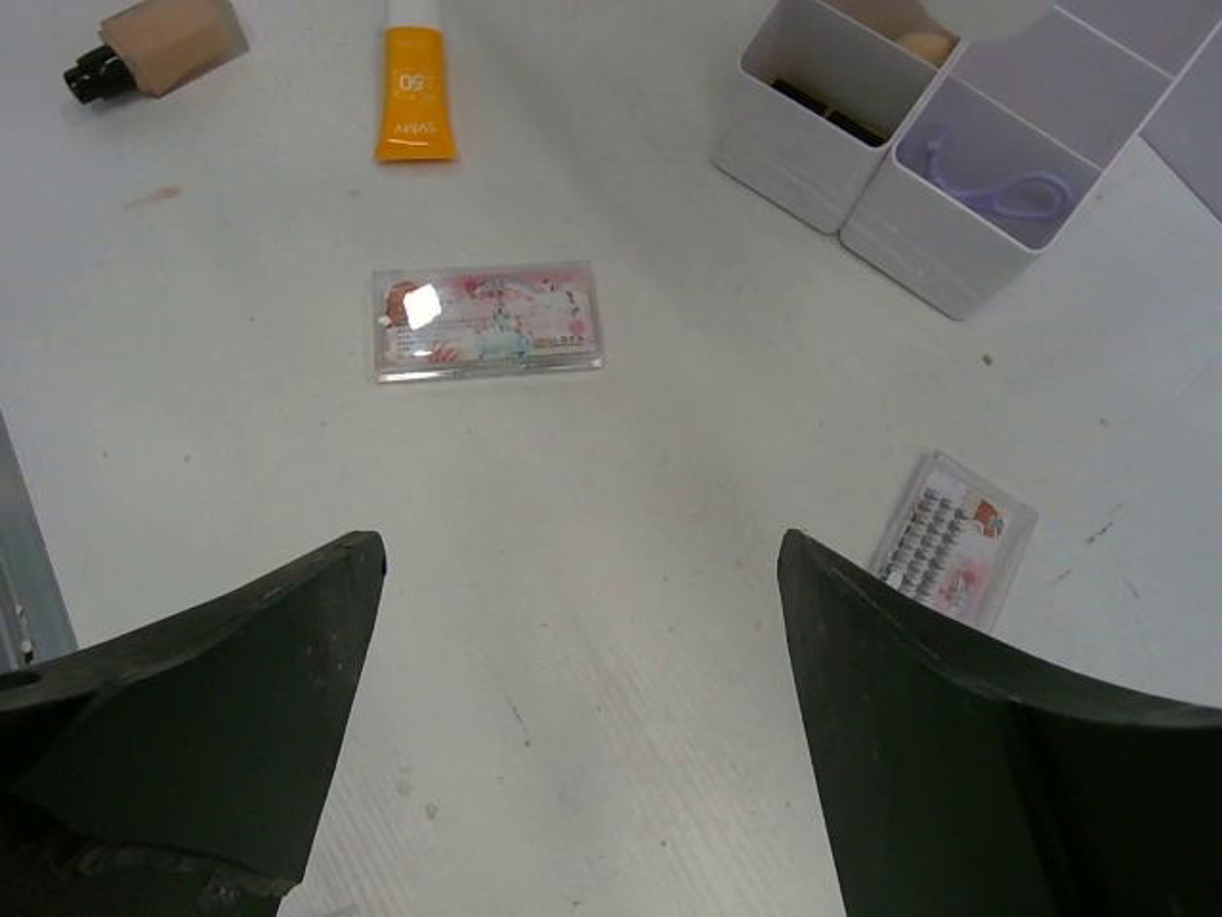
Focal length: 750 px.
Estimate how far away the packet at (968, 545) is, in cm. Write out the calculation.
Physical size ≈ 7.0 cm
Opposite edges: (895, 511), (1017, 569)
Size in pixels = √((1017 - 895)² + (569 - 511)²) = 135 px
Depth = focal length · physical size / size in pixels = 750 · 7.0 / 135 = 38.9 cm
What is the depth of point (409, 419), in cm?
38.0
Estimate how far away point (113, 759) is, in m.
0.071
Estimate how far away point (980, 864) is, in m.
0.072
